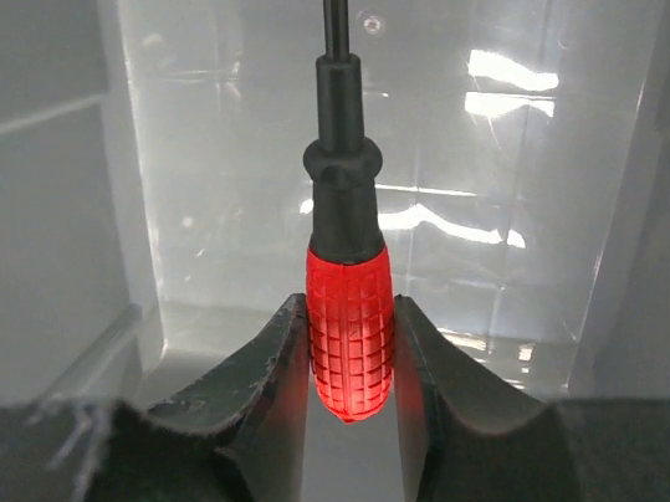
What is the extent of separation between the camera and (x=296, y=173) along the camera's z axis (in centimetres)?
28.2

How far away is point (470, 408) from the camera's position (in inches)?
2.93

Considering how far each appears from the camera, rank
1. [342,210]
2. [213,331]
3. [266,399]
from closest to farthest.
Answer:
[266,399] → [342,210] → [213,331]

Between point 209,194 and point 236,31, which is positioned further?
point 209,194

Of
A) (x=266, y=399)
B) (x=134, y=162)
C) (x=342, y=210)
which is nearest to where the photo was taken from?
(x=266, y=399)

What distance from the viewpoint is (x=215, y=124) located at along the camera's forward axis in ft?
0.911

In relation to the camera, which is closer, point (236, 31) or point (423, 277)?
point (236, 31)

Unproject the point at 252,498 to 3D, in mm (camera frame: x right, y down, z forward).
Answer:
(-9, 28, 62)

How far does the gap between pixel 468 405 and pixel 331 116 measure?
6.3 centimetres

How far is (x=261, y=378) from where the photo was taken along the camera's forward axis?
3.55 inches

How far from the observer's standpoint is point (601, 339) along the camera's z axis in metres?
0.277

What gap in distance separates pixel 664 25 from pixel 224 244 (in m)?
0.239

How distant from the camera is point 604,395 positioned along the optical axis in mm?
269

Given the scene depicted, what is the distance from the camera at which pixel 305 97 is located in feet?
0.867

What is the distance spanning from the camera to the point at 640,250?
9.54 inches

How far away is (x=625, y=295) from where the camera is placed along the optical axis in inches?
10.05

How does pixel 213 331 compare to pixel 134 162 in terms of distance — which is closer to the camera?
pixel 134 162

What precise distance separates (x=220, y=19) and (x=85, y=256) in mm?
132

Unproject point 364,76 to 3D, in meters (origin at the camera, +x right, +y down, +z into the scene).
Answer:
(0.014, -0.083, 0.254)

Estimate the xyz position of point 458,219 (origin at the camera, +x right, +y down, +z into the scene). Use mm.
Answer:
(64, -17, 278)

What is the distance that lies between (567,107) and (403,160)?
0.081 meters

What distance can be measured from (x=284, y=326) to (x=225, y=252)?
19.6 cm
